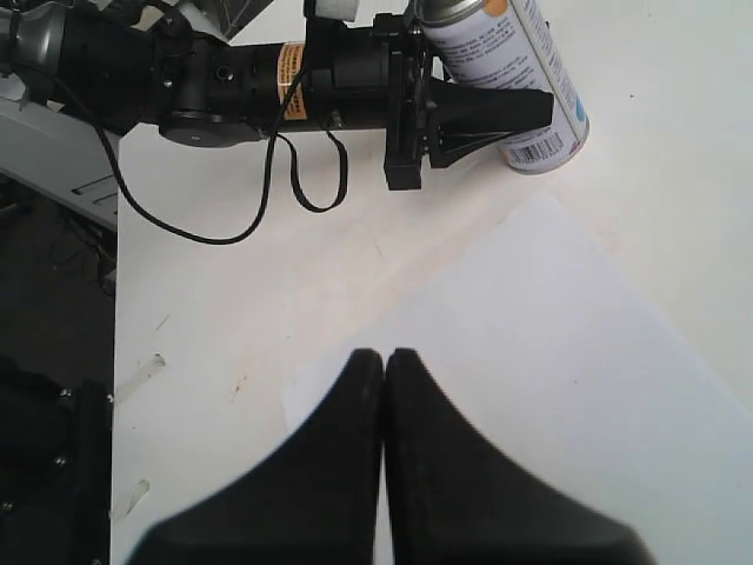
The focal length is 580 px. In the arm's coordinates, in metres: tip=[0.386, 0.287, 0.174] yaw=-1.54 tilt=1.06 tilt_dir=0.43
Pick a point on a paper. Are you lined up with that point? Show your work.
Paper: at (553, 356)
Spot straight below the gripper: (620, 538)
Error right in the image: about -0.015 m
Error up in the image: about 0.090 m
Image right, in the arm's axes = (cos(yaw), sin(yaw)) = (cos(-1.54), sin(-1.54)) = (0.031, -1.000)
Image up, in the arm's axes = (-sin(yaw), cos(yaw)) = (1.000, 0.031)
Move = error right * image right + error up * image up = -0.015 * (0.031, -1.000) + 0.090 * (1.000, 0.031) = (0.090, 0.018) m
Goal = tip + move = (0.386, 0.287) + (0.090, 0.018) = (0.476, 0.305) m
Distance to move = sqrt(0.090^2 + 0.018^2) = 0.092 m
Lined up (within 0.02 m)? 0.092 >= 0.02, so no
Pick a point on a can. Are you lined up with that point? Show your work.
Can: at (495, 44)
Spot straight below the gripper: (620, 538)
Error right in the image: about 0.008 m, ignoring height (the point only appears left of the landing spot because of the viewpoint)
Error up in the image: about 0.229 m
Image right, in the arm's axes = (cos(yaw), sin(yaw)) = (cos(-1.54), sin(-1.54)) = (0.031, -1.000)
Image up, in the arm's axes = (-sin(yaw), cos(yaw)) = (1.000, 0.031)
Move = error right * image right + error up * image up = 0.008 * (0.031, -1.000) + 0.229 * (1.000, 0.031) = (0.229, -0.001) m
Goal = tip + move = (0.386, 0.287) + (0.229, -0.001) = (0.615, 0.286) m
Distance to move = sqrt(0.229^2 + (-0.001)^2) = 0.229 m
Lined up (within 0.02 m)? 0.229 >= 0.02, so no
